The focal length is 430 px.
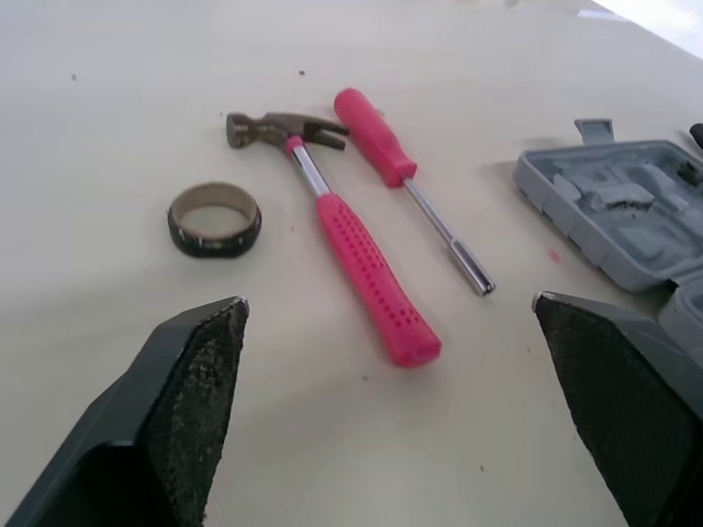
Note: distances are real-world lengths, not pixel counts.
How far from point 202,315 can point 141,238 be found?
0.121m

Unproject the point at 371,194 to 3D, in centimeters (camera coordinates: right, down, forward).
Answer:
(1.0, -4.2, 24.5)

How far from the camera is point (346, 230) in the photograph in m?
0.201

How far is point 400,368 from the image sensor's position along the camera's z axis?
0.565 ft

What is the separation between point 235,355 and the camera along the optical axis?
0.093 metres

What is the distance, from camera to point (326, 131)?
26.7cm

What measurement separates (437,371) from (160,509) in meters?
0.127

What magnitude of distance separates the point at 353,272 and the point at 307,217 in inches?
1.76

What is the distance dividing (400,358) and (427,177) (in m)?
0.135

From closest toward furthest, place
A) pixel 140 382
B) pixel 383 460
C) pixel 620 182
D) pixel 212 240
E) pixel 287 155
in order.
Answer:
1. pixel 140 382
2. pixel 383 460
3. pixel 212 240
4. pixel 287 155
5. pixel 620 182

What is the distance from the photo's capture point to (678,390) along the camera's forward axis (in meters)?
0.061

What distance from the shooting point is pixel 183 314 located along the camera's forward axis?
8.3 cm

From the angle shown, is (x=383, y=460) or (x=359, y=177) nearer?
(x=383, y=460)

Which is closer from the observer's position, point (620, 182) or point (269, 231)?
point (269, 231)

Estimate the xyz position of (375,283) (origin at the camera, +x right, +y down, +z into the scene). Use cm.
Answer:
(0.9, 0.6, 18.4)

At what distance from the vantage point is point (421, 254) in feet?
0.721

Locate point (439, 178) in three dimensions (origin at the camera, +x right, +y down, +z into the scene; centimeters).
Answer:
(5.2, -5.6, 26.7)

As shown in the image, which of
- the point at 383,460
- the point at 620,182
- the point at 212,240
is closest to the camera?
the point at 383,460

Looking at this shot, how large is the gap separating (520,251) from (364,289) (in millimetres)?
102

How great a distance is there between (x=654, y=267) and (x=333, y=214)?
0.619ft

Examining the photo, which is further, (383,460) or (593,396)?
(383,460)

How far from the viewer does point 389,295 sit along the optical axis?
0.594 feet

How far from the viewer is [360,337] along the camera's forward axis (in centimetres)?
17.5
